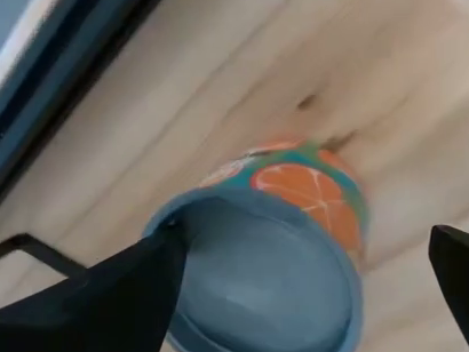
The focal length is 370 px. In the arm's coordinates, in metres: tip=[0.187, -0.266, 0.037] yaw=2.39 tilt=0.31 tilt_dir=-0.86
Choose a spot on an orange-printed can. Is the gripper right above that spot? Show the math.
Orange-printed can: at (260, 281)
Spot straight below the gripper: (314, 238)
Error right in the image ≈ -0.015 m
Error up in the image ≈ -0.014 m
Image right, in the arm's axes = (cos(yaw), sin(yaw)) = (cos(2.39), sin(2.39)) = (-0.731, 0.683)
Image up, in the arm's axes = (-sin(yaw), cos(yaw)) = (-0.683, -0.731)
Move = error right * image right + error up * image up = -0.015 * (-0.731, 0.683) + (-0.014) * (-0.683, -0.731) = (0.021, 0.000) m
Target = tip + move = (0.187, -0.266) + (0.021, 0.000) = (0.208, -0.266) m
Distance to move = sqrt(0.021^2 + 0.000^2) = 0.021 m
Lined up (within 0.02 m)? 0.021 >= 0.02, so no
